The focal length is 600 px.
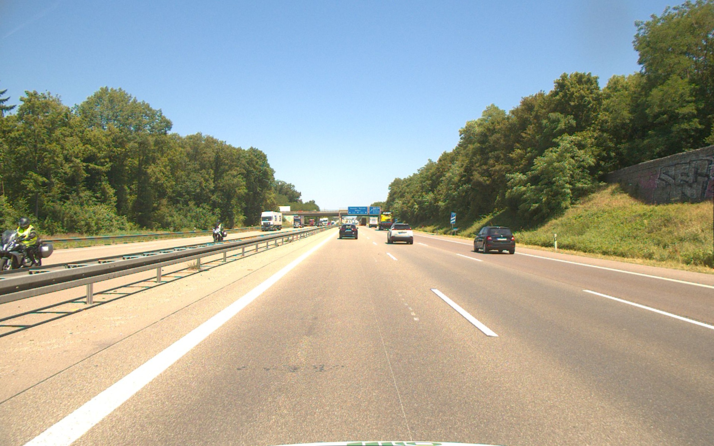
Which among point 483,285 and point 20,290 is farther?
point 483,285

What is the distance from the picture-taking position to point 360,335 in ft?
27.3

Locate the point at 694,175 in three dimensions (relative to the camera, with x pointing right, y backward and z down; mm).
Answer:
(20684, -37471, -2585)

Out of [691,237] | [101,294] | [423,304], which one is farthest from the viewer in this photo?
[691,237]

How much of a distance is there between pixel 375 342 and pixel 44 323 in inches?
197

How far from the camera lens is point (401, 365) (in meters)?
6.49

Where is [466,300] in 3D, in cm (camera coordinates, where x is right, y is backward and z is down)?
(211, -1224, 157)

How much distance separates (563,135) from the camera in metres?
53.4

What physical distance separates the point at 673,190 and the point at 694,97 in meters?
9.37

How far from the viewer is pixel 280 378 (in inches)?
233

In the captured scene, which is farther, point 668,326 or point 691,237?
point 691,237

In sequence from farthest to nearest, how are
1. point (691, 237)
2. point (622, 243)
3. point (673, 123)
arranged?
point (673, 123) > point (622, 243) > point (691, 237)

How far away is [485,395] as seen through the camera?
17.7ft

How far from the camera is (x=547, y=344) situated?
7810 mm

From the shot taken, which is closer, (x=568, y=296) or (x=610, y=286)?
(x=568, y=296)

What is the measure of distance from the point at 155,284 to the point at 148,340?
721 cm

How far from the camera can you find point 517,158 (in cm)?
6281

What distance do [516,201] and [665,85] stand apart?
20.8 meters

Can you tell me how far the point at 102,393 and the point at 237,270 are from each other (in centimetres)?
1401

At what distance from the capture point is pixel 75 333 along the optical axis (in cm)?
815

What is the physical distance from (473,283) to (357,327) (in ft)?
24.8

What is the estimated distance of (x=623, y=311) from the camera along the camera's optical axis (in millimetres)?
10870

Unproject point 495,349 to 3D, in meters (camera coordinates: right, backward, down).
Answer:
(1.64, -7.45, 1.55)
